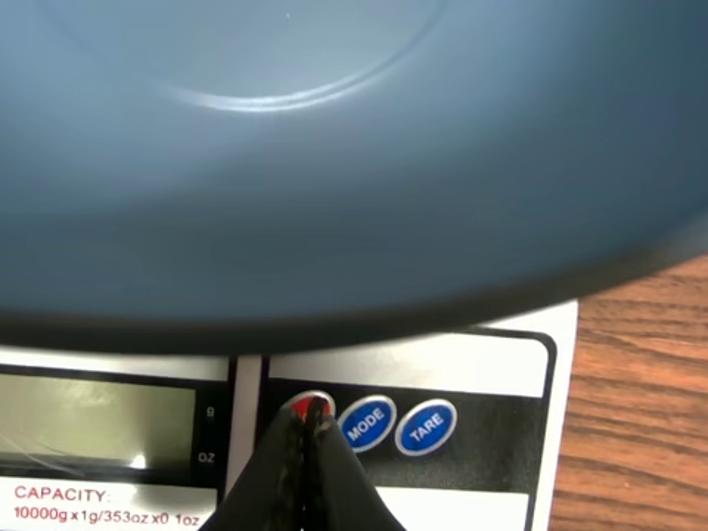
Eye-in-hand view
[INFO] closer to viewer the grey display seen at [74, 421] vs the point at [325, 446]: the point at [325, 446]
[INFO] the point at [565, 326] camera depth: 4.6 inches
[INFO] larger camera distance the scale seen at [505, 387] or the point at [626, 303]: the point at [626, 303]
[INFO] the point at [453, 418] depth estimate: 4.5 inches
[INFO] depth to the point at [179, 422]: 4.1 inches
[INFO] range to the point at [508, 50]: 3.2 inches
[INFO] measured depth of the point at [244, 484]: 2.5 inches
